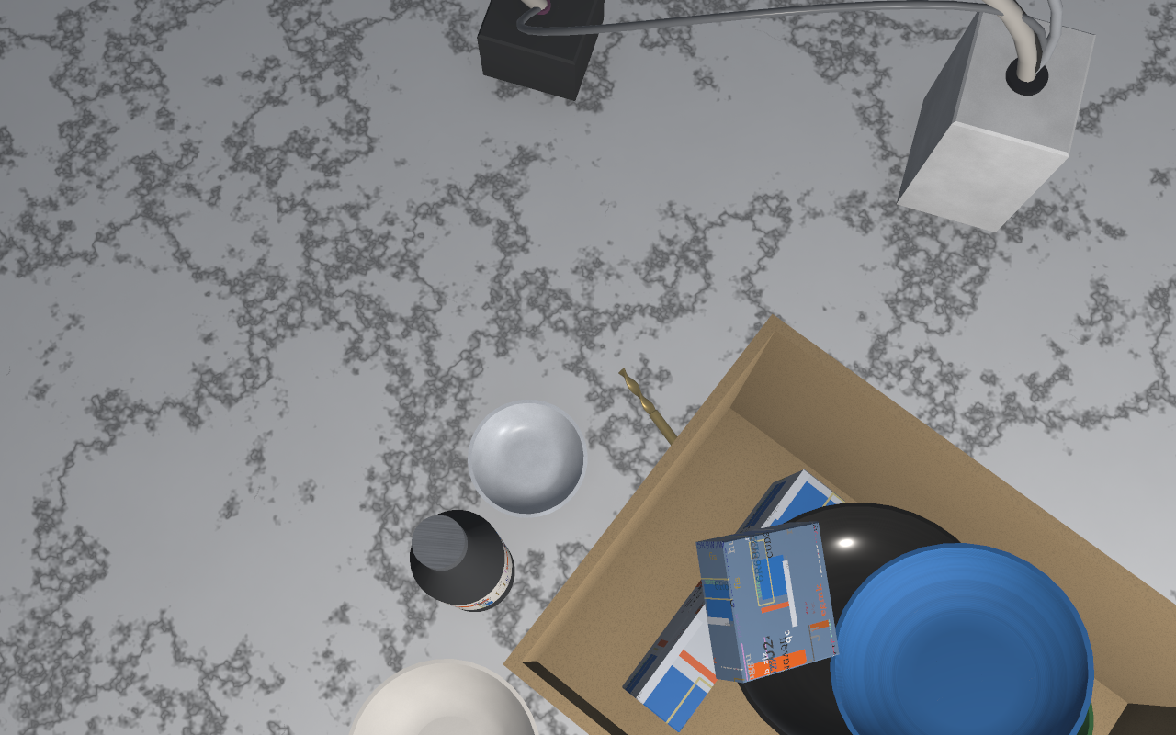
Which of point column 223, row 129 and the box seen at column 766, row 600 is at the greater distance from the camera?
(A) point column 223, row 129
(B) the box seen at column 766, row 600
A
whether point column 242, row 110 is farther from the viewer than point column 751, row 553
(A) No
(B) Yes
B
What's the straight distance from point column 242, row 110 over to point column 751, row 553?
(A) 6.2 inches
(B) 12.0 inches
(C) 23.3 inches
C
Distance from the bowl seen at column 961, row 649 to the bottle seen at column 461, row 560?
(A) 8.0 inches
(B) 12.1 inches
B
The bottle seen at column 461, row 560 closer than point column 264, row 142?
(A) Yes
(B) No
A
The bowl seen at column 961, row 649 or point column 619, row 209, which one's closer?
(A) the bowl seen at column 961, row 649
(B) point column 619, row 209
A
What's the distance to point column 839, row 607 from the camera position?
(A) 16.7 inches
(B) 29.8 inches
B
